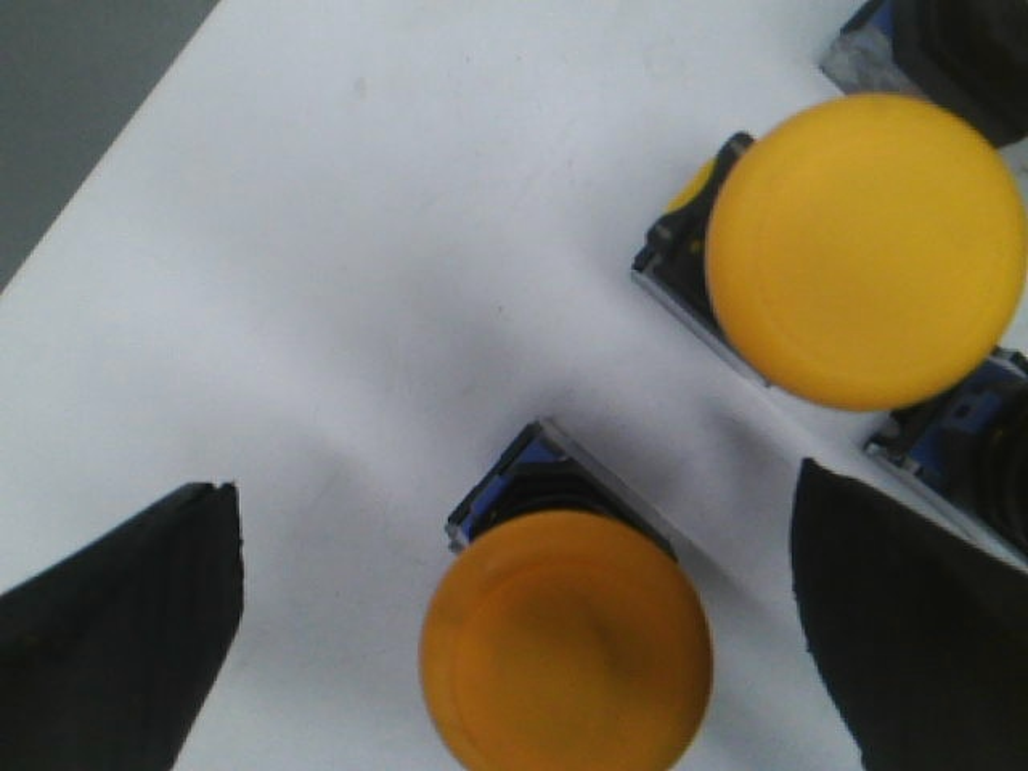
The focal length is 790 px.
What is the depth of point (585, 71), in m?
0.171
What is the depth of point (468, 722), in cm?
10.2
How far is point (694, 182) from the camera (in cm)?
13.6
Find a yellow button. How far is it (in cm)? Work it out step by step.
Position in the image: (864, 236)
Opposite edges: (866, 95), (866, 408)
Apparent size = 408 − 95 = 313 px
Physical size ≈ 3.9 cm
Depth = focal length × physical size ÷ apparent size = 790 × 3.9 ÷ 313 = 9.8 cm
